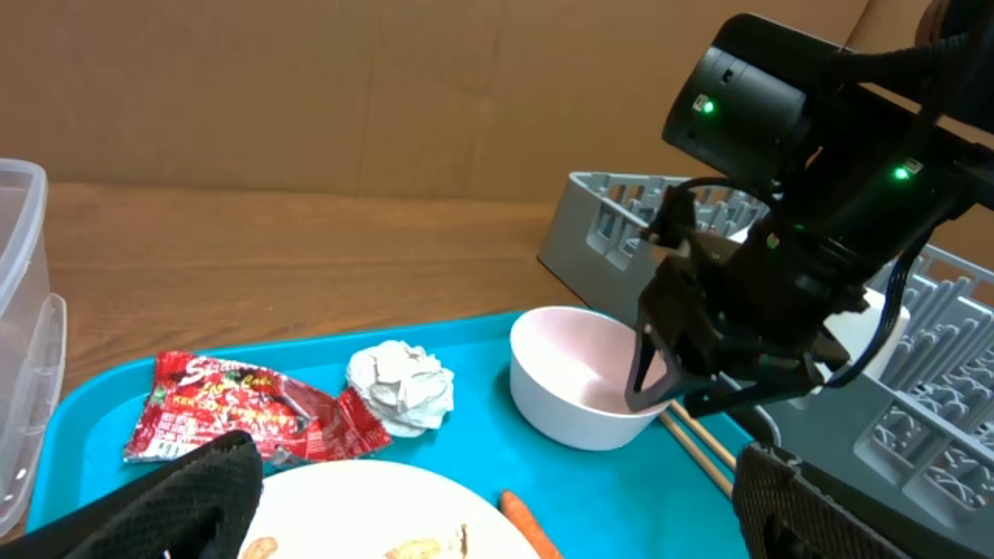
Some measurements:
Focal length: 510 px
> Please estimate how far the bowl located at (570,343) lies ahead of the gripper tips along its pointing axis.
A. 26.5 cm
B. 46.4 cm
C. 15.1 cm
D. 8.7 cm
A
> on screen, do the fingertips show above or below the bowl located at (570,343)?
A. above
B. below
B
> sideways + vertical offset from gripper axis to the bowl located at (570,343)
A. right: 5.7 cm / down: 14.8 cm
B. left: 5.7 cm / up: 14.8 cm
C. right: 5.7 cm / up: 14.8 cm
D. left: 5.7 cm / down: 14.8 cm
A
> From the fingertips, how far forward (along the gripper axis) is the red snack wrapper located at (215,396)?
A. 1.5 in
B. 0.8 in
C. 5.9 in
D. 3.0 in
C
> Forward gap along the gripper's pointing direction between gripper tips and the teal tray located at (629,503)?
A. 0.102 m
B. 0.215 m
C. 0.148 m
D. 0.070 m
C
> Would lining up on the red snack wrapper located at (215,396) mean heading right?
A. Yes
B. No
B
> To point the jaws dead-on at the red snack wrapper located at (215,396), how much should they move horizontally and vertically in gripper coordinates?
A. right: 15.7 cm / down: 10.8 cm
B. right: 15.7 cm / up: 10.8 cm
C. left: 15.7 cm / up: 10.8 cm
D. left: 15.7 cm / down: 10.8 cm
D
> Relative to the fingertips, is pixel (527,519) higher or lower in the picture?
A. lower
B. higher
A
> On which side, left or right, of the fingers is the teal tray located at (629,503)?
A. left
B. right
B
